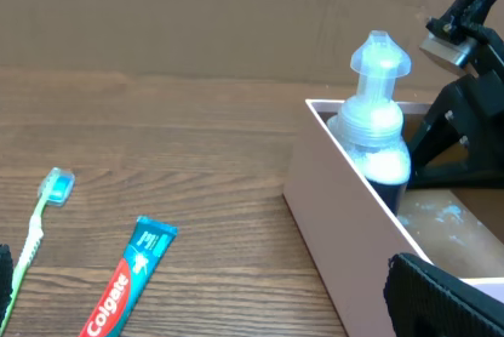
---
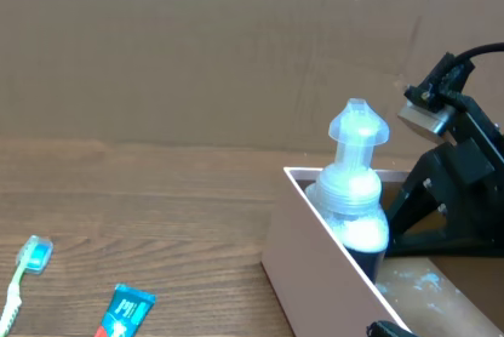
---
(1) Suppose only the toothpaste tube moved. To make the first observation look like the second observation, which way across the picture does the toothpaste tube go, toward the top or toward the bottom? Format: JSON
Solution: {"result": "toward the bottom"}
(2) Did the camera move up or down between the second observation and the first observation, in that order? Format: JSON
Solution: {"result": "down"}
